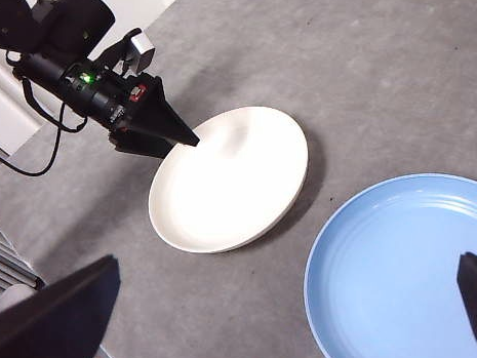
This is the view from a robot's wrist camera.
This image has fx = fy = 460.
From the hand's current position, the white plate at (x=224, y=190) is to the left.
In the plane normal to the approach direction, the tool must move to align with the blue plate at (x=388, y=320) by 8.2 centimeters to the right and 19.1 centimeters down.
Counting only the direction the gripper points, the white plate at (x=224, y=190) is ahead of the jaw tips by 38.2 centimeters.
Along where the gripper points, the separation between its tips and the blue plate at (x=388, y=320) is 20.2 centimeters.
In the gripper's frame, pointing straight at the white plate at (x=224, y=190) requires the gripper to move down.
